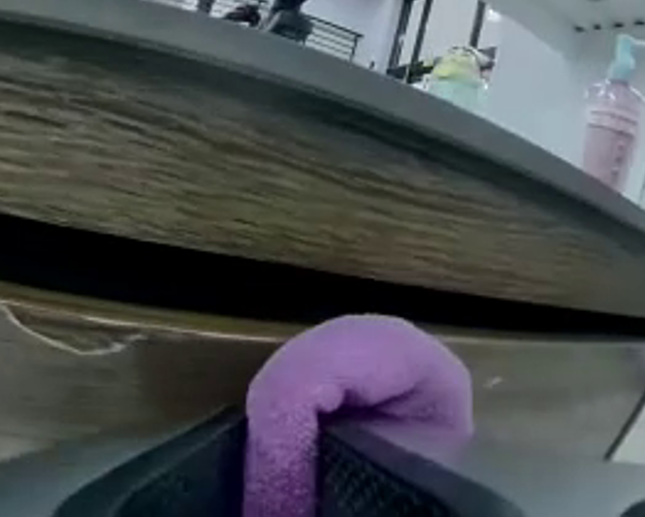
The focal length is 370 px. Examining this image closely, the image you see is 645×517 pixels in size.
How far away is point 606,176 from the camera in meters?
0.335

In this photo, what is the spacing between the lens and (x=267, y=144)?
104 millimetres

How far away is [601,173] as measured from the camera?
337 mm

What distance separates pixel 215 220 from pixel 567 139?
4490 mm

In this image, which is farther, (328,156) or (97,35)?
(328,156)

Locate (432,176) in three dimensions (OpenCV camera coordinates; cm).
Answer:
(3.9, -2.9, 12.9)

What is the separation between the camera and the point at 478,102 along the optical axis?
0.547m

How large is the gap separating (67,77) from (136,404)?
0.366 ft

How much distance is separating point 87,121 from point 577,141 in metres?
4.471

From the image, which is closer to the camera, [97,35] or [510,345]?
[97,35]

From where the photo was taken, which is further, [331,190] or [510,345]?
[510,345]

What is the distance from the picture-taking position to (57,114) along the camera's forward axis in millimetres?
78

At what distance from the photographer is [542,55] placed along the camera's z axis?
148.10 inches

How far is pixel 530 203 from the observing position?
15.5 cm

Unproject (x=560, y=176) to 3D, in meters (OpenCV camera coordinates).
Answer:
(0.111, -0.036, 0.159)

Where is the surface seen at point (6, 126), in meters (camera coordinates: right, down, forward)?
(-0.083, -0.034, 0.073)

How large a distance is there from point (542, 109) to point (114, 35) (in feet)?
15.700

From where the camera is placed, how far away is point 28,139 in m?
0.076

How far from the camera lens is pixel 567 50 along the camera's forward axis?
3442mm

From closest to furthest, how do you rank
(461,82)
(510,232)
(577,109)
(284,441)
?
(284,441) < (510,232) < (461,82) < (577,109)

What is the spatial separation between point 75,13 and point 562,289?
0.229 metres

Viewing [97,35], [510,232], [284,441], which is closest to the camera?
[97,35]
